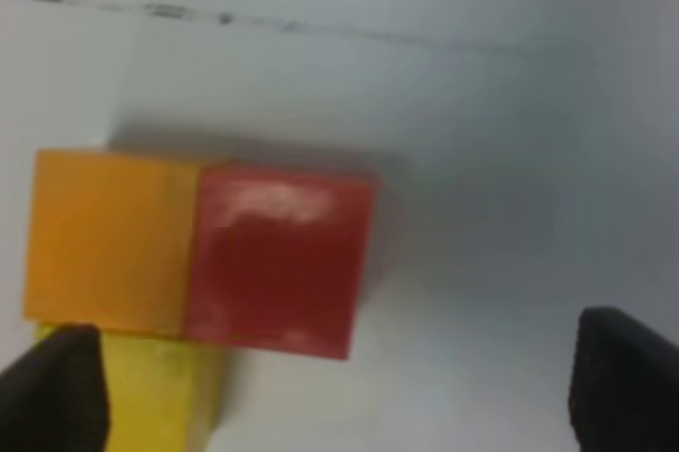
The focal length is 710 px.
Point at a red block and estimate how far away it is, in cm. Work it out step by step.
Position in the image: (282, 234)
Opposite edges: (194, 249), (360, 269)
Apparent size = sqrt((360 - 194)**2 + (269 - 249)**2) = 167 px
Physical size ~ 3.7 cm
Distance = focal length * physical size / apparent size = 710 * 3.7 / 167 = 15.7 cm
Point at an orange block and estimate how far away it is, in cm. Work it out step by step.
Position in the image: (112, 214)
Opposite edges: (105, 327), (122, 153)
Apparent size = sqrt((122 - 105)**2 + (327 - 153)**2) = 175 px
Physical size ~ 3.9 cm
Distance = focal length * physical size / apparent size = 710 * 3.9 / 175 = 15.8 cm
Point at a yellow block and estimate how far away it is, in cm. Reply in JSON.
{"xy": [162, 381], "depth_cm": 16.2}
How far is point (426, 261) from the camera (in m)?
0.190
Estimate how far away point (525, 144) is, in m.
0.186
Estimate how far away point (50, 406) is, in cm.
9.8
